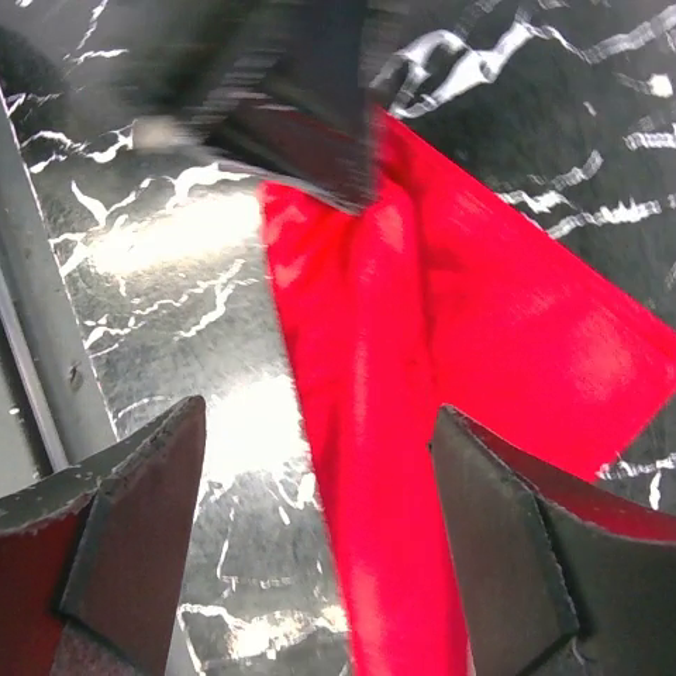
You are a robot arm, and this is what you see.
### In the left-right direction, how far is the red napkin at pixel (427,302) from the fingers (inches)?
1.8 inches to the right

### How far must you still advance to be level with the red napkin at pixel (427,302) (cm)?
~7.6 centimeters

